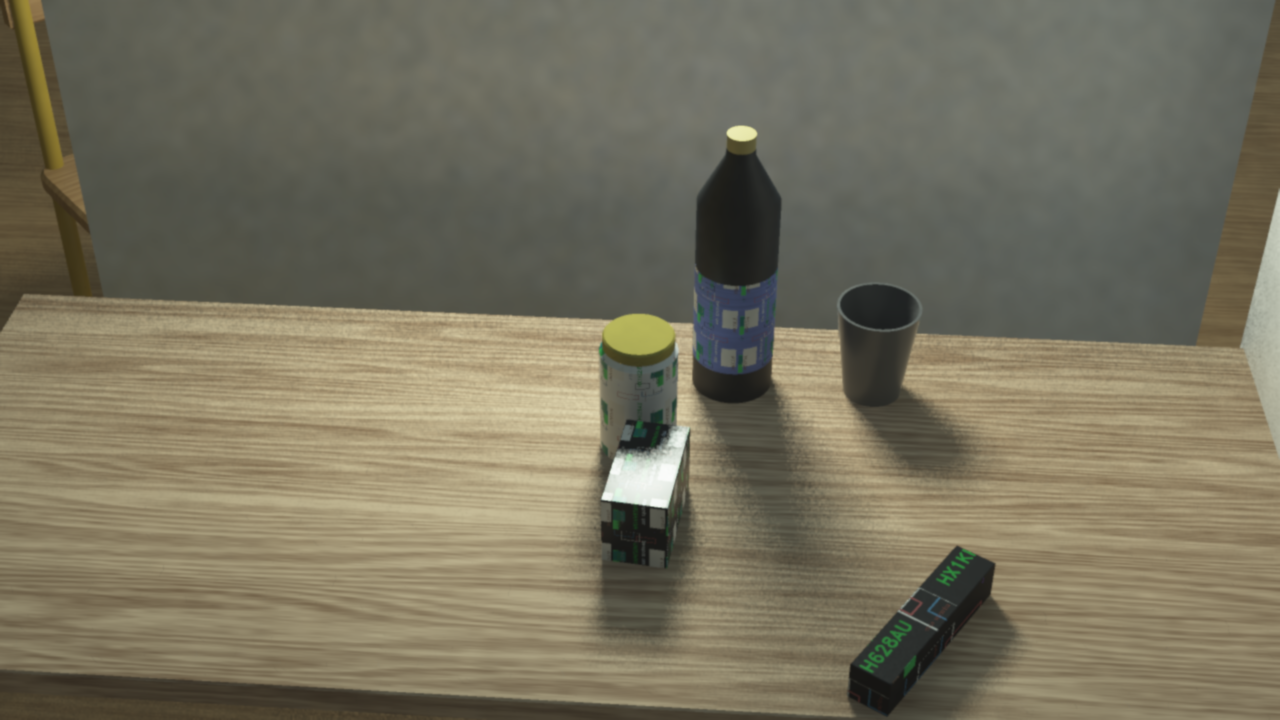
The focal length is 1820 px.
Input: I'm wondering how far the box near 645,494 is from the bottle near 736,275. Measure in metres. Digits only.
Output: 0.27
Input: Estimate depth: the box near 645,494. Measure in metres. Digits only.
Output: 1.74
Input: Estimate depth: the jar near 636,375. Measure in metres. Digits only.
Output: 1.82
Input: Judging from the image, how far is the spot at 876,322 from the jar near 636,375 in metres? Digits only.
Output: 0.32
Input: So how far away from us is the spot at 876,322 in this picture in metres? Digits only.
Output: 2.00
Input: does the bottle near 736,275 exceed 0.9 metres in distance from the camera
Output: Yes
Input: how far away is the spot at 501,464 from the spot at 761,201
Measure in metres. Digits only.
Output: 0.38
Input: The spot at 927,644 is how far from the spot at 719,274 in metres? Digits only.
Output: 0.46
